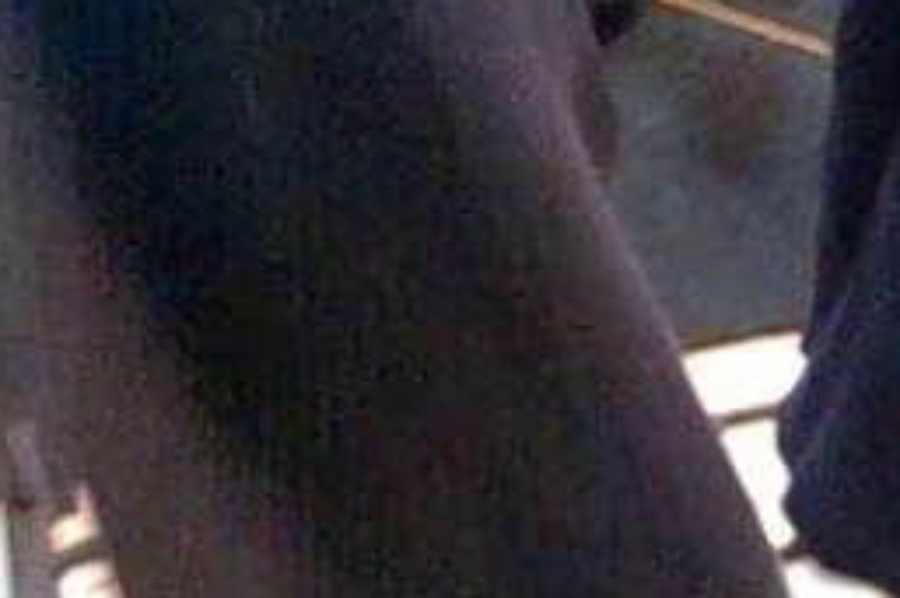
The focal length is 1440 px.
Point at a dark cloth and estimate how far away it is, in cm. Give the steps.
Position in the image: (453, 582)
Endpoints: (118, 552), (704, 430)
Size in the image = sqrt((704 - 118)^2 + (552 - 430)^2) = 599 px
Physical size ≈ 3.5 cm
Distance from the camera = focal length * physical size / size in the image = 1440 * 3.5 / 599 = 8.4 cm
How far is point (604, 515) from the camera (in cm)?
8.6
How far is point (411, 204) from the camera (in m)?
0.077
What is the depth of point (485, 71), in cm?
7.9
